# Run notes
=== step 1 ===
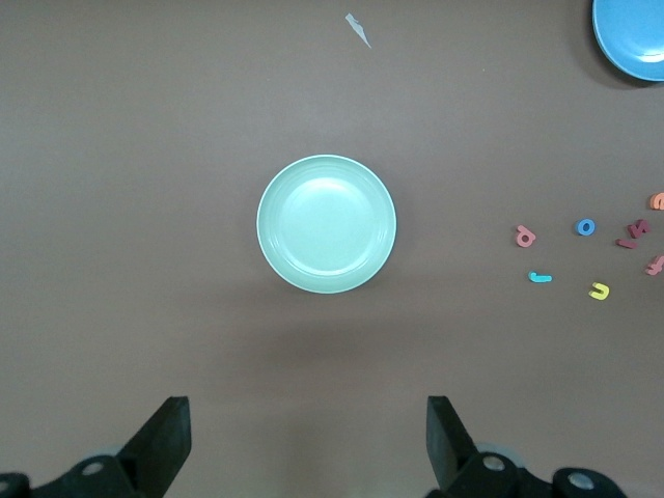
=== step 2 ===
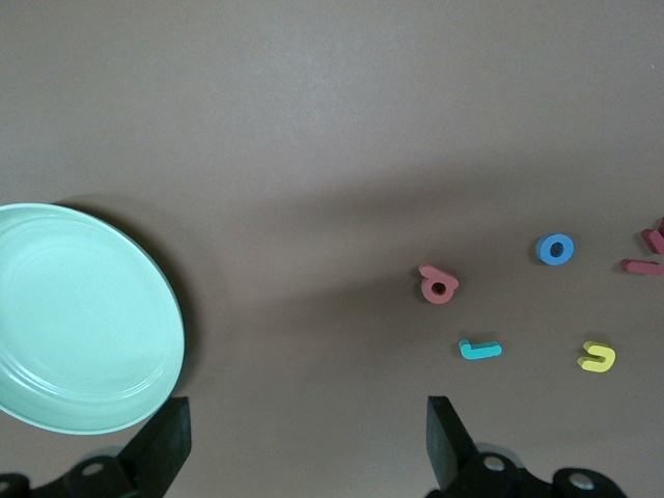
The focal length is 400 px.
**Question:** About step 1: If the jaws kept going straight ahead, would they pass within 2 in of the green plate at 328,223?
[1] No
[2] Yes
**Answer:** 1

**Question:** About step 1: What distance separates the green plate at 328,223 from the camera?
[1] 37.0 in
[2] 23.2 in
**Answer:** 2

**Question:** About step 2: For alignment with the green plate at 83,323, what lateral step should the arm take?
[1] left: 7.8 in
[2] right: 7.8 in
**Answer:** 1

